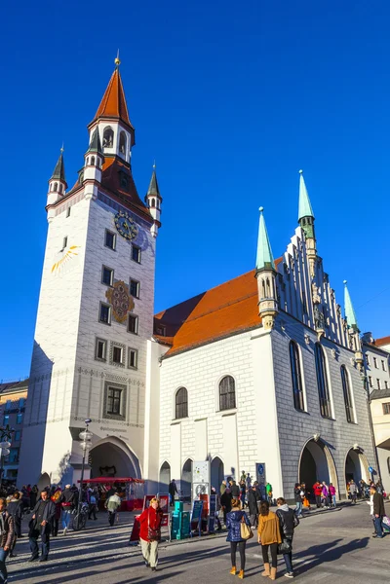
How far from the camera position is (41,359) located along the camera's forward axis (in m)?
29.6

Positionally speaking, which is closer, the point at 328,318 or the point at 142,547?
the point at 142,547

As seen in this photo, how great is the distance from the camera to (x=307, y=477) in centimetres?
3175

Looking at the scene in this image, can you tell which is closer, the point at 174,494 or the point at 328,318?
the point at 174,494

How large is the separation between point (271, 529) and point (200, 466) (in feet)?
33.1

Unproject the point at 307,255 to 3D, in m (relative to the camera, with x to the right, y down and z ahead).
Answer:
(8.58, -2.79, 33.75)

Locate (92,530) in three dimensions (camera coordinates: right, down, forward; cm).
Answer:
(-373, 867, 1605)

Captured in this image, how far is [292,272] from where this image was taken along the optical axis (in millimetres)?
30297

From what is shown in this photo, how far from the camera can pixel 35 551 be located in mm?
10547

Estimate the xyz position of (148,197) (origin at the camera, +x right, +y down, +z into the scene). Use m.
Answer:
(-3.96, -8.13, 37.91)

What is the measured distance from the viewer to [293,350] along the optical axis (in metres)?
28.1

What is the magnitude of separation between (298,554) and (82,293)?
71.2 ft

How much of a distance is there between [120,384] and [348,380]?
1721cm

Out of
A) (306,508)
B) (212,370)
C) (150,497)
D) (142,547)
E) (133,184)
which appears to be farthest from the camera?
(133,184)

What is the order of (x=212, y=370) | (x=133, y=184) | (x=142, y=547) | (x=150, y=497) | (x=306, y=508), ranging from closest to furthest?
(x=142, y=547)
(x=150, y=497)
(x=306, y=508)
(x=212, y=370)
(x=133, y=184)

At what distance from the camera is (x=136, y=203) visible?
35781 millimetres

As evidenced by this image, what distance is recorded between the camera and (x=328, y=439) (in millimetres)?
28484

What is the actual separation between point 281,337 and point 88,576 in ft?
63.9

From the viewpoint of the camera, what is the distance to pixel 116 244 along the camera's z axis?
108 ft

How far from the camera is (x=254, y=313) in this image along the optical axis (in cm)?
2772

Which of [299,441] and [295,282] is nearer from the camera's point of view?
[299,441]

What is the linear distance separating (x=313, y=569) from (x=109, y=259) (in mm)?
25840

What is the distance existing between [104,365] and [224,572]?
69.1 feet
